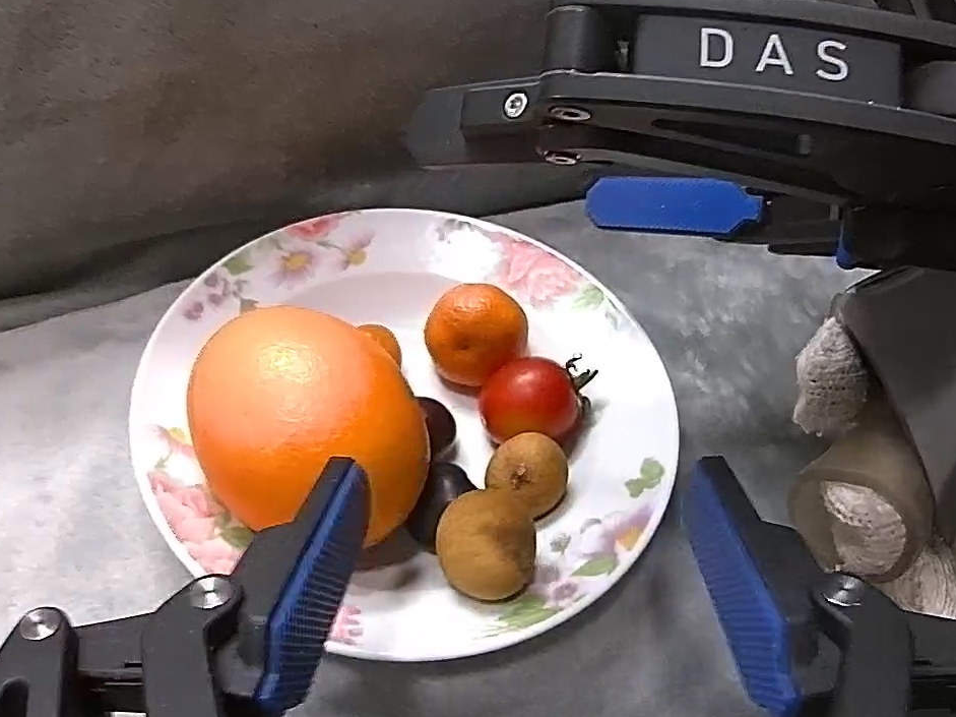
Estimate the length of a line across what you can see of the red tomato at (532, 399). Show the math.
Real size ≈ 3.3 cm
Edge pixels: (480, 399), (579, 399)
Size in the image = 579 − 480 = 99 px
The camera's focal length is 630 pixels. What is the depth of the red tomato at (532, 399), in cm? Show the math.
Distance = focal length × real size / size in the image = 630 × 3.3 / 99 = 21.0 cm
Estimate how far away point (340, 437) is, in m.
0.143
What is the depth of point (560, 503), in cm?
19.0
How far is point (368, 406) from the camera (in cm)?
14.9
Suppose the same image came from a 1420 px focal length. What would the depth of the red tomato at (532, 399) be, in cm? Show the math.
Distance = focal length × real size / size in the image = 1420 × 3.3 / 99 = 47.3 cm
